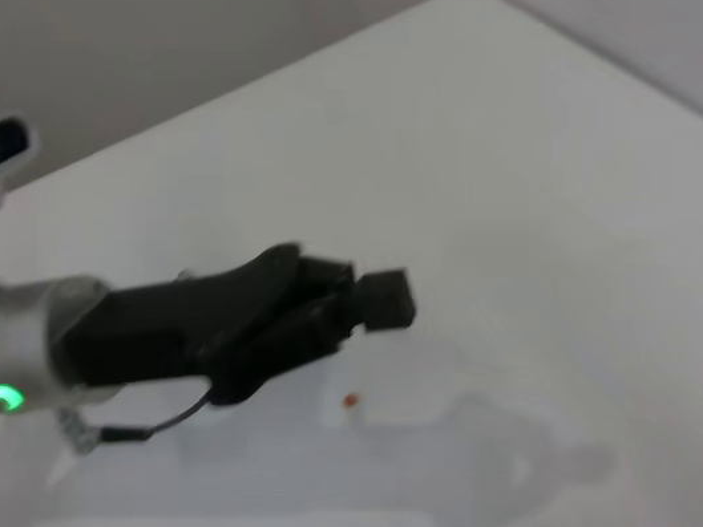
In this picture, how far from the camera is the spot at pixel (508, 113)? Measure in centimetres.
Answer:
Estimated at 57.7 centimetres.
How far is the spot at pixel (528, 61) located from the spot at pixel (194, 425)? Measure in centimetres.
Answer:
Around 36.6 centimetres, point to point.
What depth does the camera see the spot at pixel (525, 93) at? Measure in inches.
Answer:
It's about 23.2 inches away.
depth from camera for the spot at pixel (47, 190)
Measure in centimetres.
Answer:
64.9 centimetres, roughly.
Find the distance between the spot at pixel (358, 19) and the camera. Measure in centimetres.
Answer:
Somewhere near 97.1 centimetres.
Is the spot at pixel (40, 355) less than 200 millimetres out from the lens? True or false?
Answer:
false
